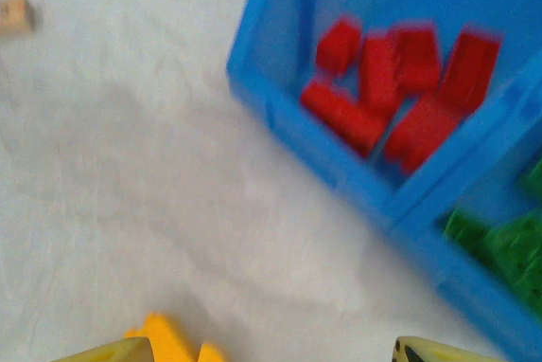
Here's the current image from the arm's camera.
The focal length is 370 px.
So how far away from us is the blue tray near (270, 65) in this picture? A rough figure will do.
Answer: 26cm
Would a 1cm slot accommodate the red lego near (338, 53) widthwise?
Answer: No
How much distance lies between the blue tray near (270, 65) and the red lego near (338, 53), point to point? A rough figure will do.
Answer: 6cm
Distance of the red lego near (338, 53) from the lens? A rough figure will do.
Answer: 28cm
